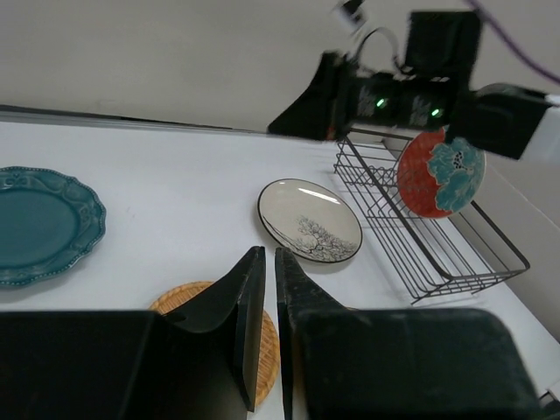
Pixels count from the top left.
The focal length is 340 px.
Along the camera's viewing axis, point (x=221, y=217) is 59.5 cm out.
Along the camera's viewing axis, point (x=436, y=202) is 74.0 cm out.
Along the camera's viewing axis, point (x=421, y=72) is 34.0 cm out.
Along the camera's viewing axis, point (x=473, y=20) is 30.6 cm out.
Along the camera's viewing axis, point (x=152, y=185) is 58.9 cm out.
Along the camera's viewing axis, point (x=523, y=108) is 30.9 cm out.
